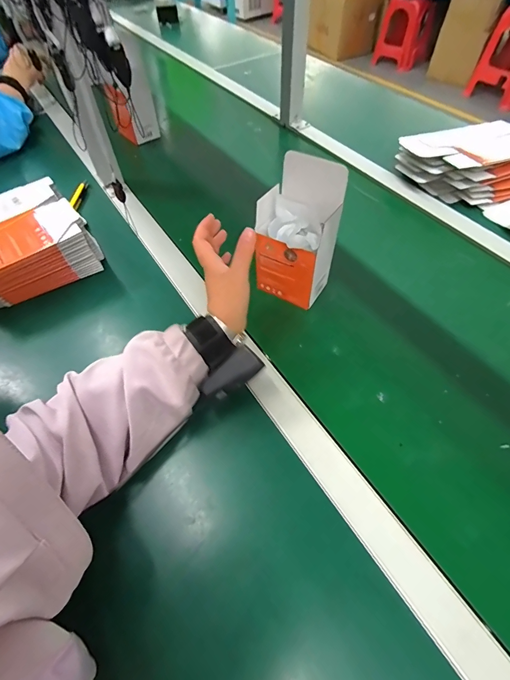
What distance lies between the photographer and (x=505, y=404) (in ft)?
1.323

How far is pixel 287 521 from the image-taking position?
0.581 metres

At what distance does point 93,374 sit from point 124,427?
0.206 ft

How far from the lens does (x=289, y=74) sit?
2.375 feet

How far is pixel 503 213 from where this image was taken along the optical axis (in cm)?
58.6

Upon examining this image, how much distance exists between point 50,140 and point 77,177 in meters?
0.144

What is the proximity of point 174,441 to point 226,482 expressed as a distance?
0.325 metres

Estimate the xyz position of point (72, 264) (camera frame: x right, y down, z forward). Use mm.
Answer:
(-268, -111, 505)

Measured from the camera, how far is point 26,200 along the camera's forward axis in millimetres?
507

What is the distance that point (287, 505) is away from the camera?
0.596 m

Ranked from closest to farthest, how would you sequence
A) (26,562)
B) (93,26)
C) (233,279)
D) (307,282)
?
(26,562)
(93,26)
(233,279)
(307,282)

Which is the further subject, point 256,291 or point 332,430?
point 256,291

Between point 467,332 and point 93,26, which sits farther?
point 467,332

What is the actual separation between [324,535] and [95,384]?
42.5 cm

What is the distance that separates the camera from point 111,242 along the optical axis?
0.599 m

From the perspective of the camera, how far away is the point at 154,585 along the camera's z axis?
1.111ft

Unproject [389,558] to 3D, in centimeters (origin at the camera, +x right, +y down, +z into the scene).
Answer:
(12.9, 20.9, 32.7)

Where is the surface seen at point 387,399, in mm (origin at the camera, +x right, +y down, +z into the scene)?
(157, 70, 405)

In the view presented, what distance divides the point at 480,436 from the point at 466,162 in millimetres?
475

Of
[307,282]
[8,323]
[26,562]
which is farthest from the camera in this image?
[8,323]

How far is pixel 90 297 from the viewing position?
52.1cm

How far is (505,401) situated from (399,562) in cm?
22.6

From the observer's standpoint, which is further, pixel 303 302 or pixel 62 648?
pixel 303 302
